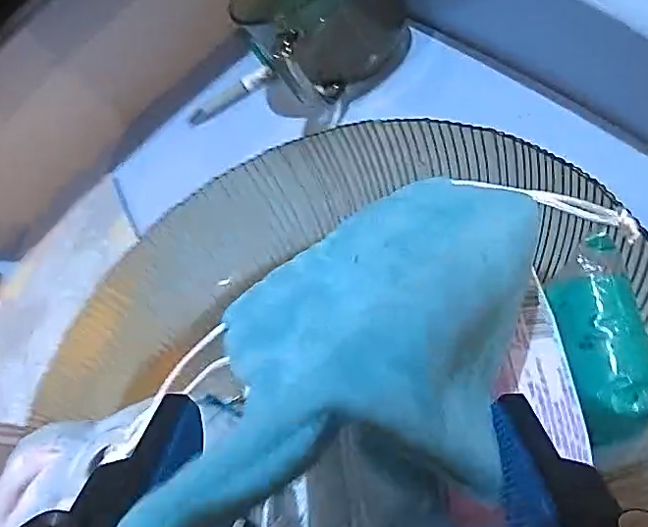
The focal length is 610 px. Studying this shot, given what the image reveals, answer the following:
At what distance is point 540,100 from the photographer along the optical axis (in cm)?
30.3

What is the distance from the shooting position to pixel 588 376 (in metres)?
0.151

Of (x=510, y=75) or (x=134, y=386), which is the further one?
(x=510, y=75)

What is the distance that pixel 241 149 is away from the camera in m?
0.409

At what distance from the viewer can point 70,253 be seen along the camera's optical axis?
43.4 cm

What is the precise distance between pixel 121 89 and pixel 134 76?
1.7cm

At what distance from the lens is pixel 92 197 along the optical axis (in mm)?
469

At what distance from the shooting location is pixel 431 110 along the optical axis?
0.338 meters

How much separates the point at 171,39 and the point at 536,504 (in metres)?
0.504

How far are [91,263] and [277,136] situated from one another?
6.32 inches

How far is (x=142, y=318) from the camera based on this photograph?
281mm

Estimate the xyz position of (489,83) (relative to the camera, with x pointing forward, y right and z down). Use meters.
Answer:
(0.329, 0.095, -0.103)

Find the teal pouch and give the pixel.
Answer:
(392, 333)

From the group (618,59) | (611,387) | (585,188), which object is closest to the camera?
(611,387)

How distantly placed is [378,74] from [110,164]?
25.5 cm

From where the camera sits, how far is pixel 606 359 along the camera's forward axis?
151mm

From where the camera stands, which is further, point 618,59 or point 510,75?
point 510,75

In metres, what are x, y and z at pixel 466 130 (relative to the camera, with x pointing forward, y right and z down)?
(0.219, 0.054, -0.050)
